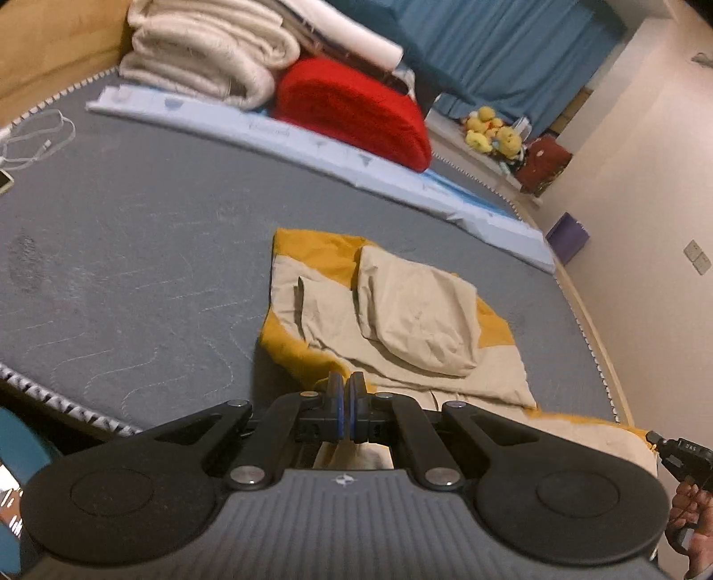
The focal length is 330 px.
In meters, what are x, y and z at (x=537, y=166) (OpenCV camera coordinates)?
(1.106, -0.765, 1.626)

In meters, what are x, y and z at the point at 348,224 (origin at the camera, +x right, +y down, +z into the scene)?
(-0.003, -0.173, 0.782)

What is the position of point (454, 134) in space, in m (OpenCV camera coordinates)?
(0.591, -0.912, 1.644)

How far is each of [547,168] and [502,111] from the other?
75.5 cm

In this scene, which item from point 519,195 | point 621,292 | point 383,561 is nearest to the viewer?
point 383,561

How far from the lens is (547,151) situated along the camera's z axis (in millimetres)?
1583

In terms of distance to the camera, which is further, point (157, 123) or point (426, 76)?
point (426, 76)

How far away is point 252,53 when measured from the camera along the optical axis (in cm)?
81.0

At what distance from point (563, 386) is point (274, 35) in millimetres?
1390

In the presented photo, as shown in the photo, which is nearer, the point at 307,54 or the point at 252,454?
the point at 252,454

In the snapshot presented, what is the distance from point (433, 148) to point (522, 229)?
626 millimetres

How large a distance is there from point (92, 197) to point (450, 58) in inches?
87.77

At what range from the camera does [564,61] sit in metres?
1.591

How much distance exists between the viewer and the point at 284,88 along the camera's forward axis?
0.891 meters

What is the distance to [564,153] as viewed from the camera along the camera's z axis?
148.5 cm

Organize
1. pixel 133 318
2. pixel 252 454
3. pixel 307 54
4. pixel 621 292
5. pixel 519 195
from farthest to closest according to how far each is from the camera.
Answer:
pixel 519 195, pixel 621 292, pixel 307 54, pixel 133 318, pixel 252 454

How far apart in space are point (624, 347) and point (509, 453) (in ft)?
5.664

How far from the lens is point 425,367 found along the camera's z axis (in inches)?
20.65

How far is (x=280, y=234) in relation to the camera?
0.621m

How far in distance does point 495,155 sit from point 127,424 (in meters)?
2.018

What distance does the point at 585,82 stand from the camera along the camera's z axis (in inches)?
64.88

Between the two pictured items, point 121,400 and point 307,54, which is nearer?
point 121,400

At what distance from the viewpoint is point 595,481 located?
0.047 metres
